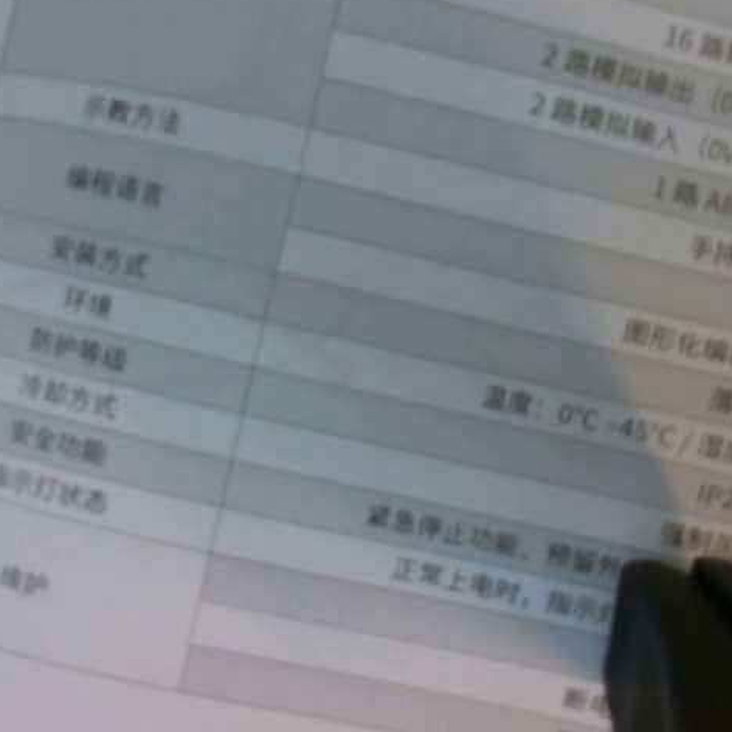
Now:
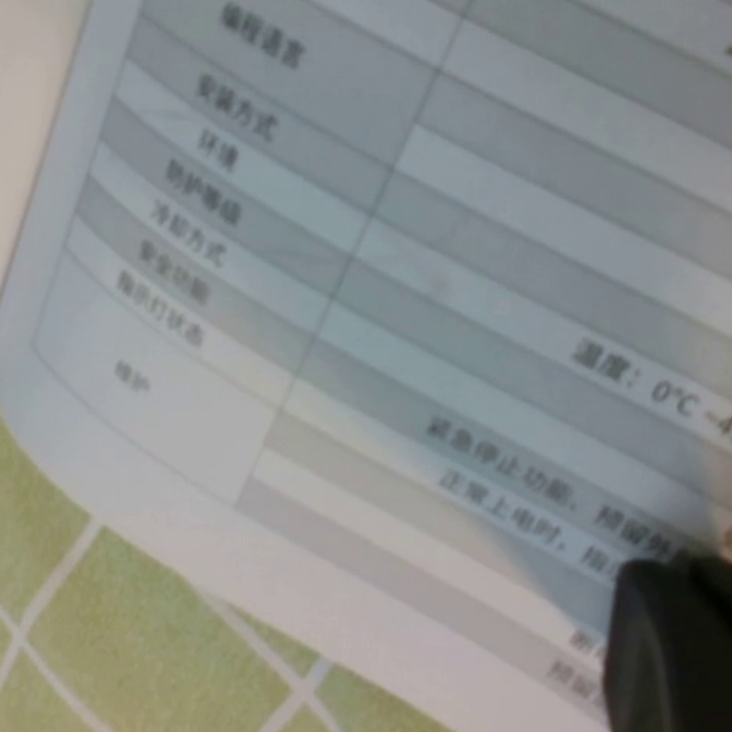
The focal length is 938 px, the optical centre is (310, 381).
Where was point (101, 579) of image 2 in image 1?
out of view
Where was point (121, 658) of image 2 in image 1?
out of view
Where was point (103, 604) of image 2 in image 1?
out of view
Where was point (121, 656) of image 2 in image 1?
out of view
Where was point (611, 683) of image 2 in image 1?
on the gripper
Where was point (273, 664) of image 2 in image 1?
out of view
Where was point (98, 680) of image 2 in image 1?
out of view
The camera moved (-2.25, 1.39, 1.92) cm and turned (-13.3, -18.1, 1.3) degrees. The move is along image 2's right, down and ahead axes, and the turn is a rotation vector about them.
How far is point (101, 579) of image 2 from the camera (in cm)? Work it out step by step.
In image 1: out of view, so can't triangulate
Depth by eye ~ 17.2 cm
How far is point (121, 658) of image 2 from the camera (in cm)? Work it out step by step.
In image 1: out of view, so can't triangulate
Depth by eye ~ 17.4 cm
